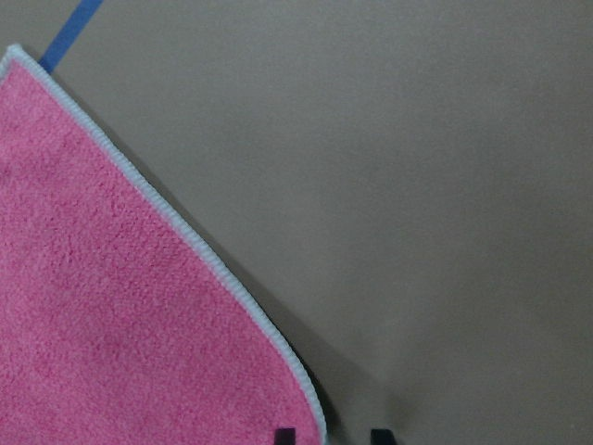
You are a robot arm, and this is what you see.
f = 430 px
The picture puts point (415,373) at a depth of 16.0 cm.
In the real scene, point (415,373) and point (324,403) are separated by 3.9 cm, point to point.
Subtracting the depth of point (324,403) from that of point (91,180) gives 2.9 cm.
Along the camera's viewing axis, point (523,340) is 14.8 cm out.
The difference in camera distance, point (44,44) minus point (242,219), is 2.9 cm.
